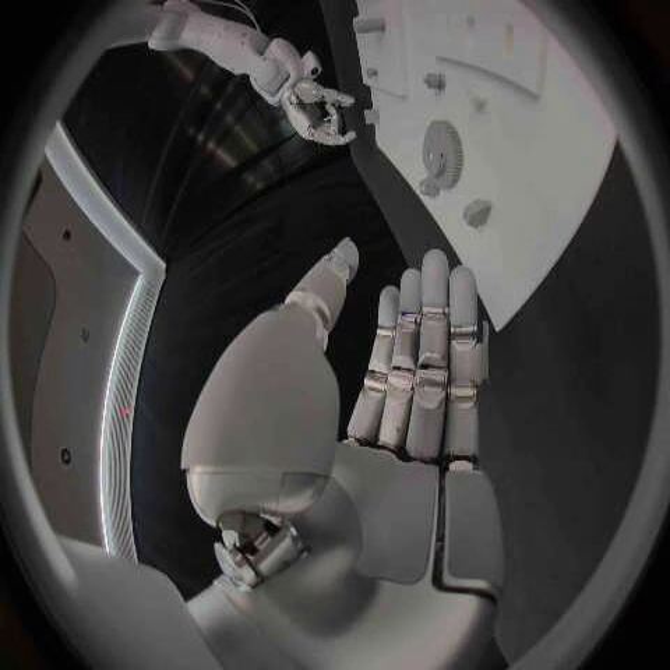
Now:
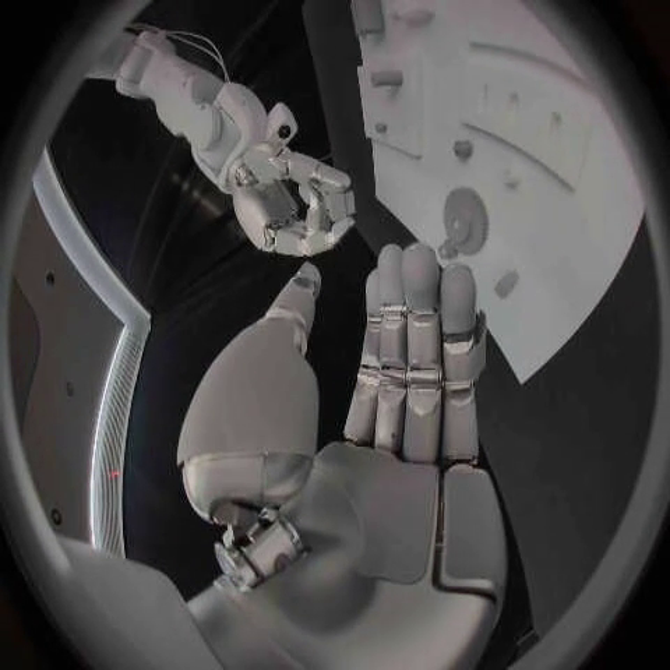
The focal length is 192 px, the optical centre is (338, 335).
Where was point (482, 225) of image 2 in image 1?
[455, 154]
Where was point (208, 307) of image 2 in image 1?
[220, 255]
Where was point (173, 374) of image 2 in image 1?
[185, 319]
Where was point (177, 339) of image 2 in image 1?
[190, 286]
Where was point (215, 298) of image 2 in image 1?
[227, 245]
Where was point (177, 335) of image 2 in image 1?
[190, 282]
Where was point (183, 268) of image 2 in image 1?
[197, 218]
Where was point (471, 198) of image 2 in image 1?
[446, 130]
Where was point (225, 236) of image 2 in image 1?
[238, 186]
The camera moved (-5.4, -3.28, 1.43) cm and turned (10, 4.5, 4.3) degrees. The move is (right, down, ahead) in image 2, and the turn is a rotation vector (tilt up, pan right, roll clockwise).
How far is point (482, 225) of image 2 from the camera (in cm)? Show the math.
Same point in image 1: (455, 154)
Lens distortion: too large to triangulate
Estimated depth: about 15.1 cm
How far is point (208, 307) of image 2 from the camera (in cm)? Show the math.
Same point in image 1: (220, 255)
Lens distortion: too large to triangulate
Estimated depth: about 106.2 cm
